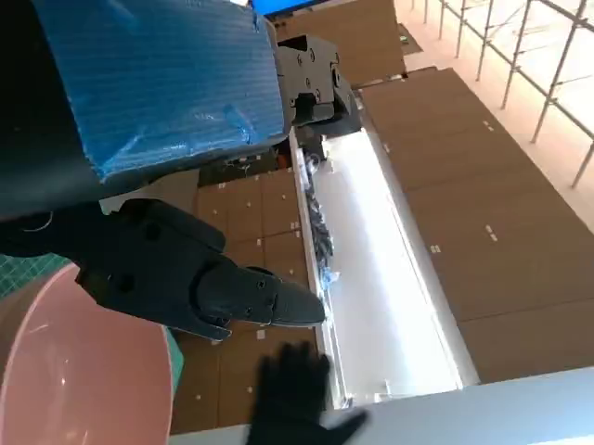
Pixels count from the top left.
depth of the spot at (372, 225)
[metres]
2.66 m

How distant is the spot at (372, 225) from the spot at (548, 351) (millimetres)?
1350 mm

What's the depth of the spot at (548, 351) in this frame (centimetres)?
153 cm

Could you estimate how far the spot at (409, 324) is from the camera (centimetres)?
211 cm

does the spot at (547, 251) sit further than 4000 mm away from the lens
nope

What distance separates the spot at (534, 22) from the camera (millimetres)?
3250 mm

